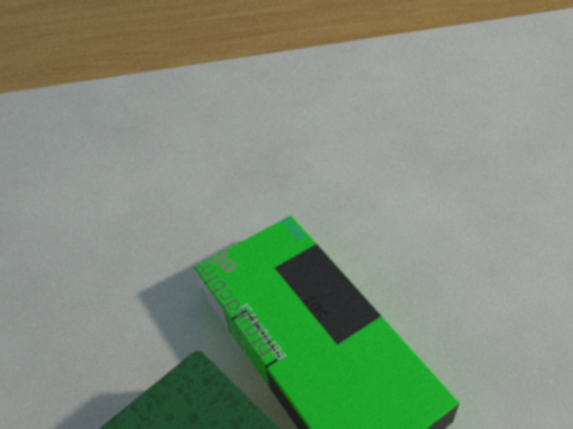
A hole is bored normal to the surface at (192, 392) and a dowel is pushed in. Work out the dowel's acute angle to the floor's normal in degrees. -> 0
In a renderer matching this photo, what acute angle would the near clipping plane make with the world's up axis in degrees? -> 49
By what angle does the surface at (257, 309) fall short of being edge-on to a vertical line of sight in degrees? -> 90
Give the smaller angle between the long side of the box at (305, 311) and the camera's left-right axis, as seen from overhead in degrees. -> 57
